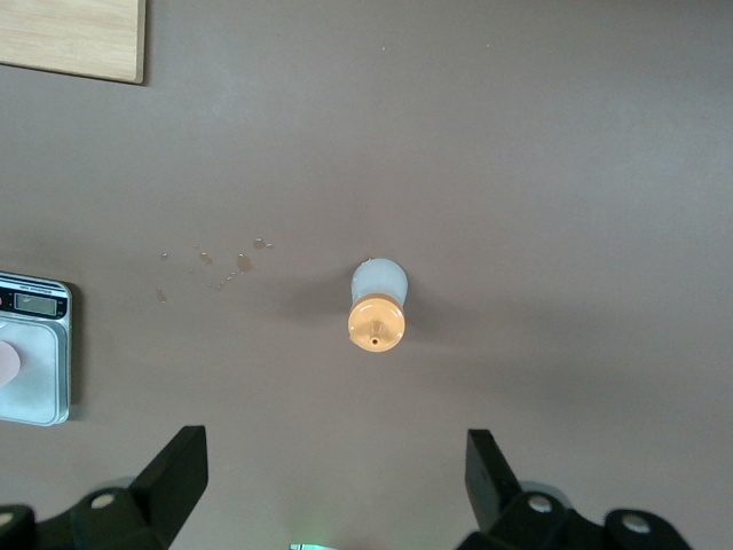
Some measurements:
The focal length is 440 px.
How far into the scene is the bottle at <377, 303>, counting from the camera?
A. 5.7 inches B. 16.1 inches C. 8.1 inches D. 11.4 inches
B. 16.1 inches
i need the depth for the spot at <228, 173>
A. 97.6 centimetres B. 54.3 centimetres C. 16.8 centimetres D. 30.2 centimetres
B. 54.3 centimetres
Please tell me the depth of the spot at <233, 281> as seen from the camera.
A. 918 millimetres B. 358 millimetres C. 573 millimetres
C. 573 millimetres
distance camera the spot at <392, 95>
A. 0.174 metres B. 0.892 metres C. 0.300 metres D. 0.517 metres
D. 0.517 metres
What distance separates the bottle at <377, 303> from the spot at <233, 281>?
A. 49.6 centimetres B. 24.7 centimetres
B. 24.7 centimetres
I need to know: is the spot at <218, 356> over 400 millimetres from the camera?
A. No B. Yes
B. Yes
